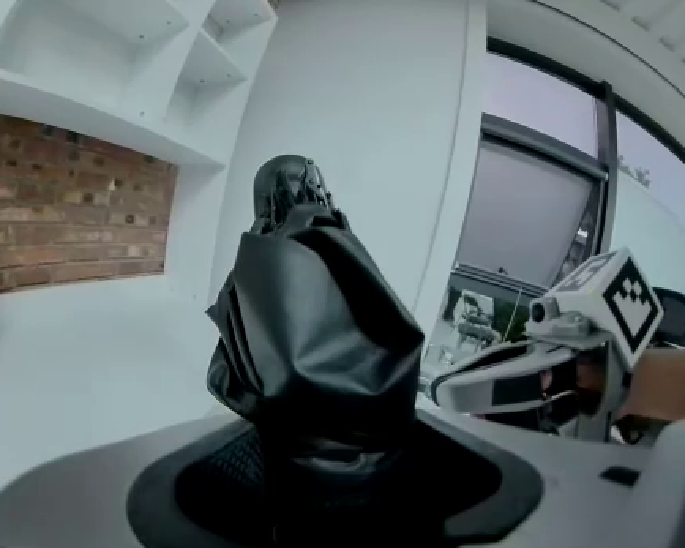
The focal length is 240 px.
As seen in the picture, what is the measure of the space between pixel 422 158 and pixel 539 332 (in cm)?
92.6

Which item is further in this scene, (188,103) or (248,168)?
(248,168)

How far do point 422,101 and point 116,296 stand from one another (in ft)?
4.57

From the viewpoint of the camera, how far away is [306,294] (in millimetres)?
73

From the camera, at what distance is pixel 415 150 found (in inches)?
36.36

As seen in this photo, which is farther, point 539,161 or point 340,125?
point 539,161

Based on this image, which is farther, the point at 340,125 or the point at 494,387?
the point at 340,125

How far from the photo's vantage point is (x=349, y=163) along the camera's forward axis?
975mm

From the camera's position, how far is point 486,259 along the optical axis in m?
1.26

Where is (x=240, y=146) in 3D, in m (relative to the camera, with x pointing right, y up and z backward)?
(-0.498, 0.643, -1.061)

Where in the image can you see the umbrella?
(314, 334)

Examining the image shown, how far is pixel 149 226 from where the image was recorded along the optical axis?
2.552 ft

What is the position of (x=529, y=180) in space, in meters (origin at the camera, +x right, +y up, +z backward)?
(1.103, 0.570, -1.169)

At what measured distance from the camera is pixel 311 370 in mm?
65

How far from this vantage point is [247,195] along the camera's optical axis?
1071 mm

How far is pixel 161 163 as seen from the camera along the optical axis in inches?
29.81

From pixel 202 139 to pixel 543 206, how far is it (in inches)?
68.94

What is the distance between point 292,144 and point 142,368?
1.02 meters
